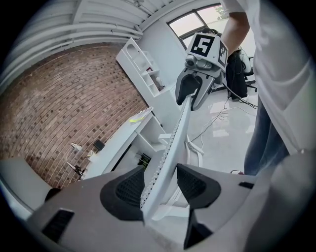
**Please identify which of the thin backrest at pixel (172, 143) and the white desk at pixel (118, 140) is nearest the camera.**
thin backrest

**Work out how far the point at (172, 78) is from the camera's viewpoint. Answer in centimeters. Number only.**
189.8

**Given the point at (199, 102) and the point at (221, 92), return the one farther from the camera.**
point at (221, 92)

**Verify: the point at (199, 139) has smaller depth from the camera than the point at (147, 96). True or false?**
True.

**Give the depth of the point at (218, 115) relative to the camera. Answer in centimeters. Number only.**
117.8

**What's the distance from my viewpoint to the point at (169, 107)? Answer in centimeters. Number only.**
148.2

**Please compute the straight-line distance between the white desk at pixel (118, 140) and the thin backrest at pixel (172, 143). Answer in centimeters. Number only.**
74.2

